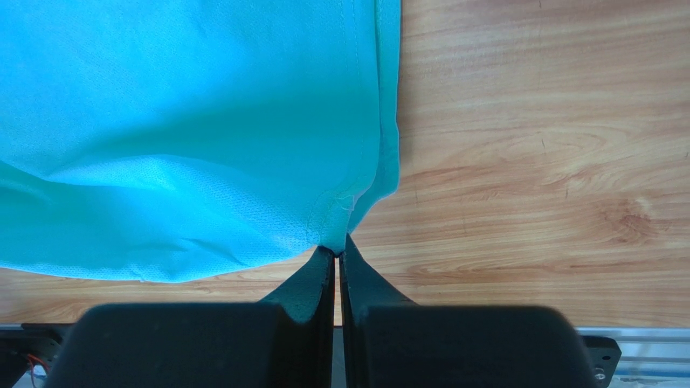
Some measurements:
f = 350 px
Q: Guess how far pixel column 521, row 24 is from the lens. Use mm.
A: roughly 166 mm
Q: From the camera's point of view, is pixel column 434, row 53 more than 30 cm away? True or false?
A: false
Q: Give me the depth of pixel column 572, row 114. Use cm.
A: roughly 18.7 cm
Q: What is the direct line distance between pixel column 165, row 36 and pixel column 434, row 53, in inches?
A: roughly 5.8 in
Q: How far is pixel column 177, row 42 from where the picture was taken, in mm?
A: roughly 192 mm
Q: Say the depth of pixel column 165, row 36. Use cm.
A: roughly 19.1 cm
